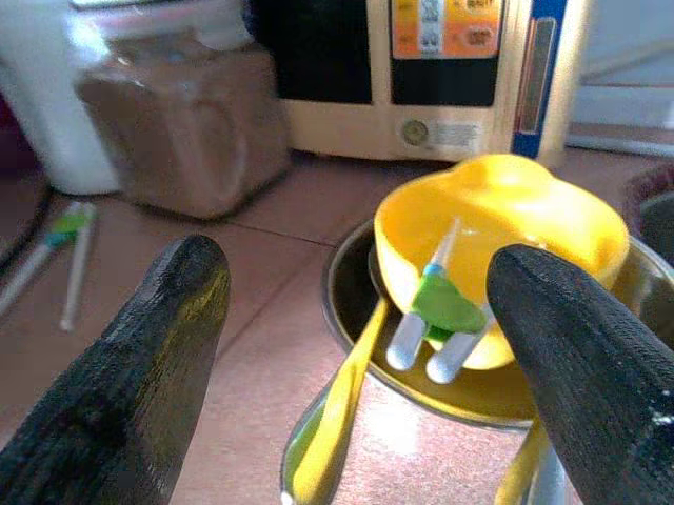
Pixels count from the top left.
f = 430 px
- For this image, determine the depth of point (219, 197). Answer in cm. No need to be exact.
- The camera is 31 cm from point (219, 197).
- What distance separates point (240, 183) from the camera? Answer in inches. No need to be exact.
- 12 in or so.
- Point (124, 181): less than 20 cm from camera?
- No
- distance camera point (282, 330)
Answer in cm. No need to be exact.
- About 23 cm.
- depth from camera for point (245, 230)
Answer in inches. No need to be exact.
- Looks like 12 in.
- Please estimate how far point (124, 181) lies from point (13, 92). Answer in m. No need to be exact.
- Looks like 0.11 m.
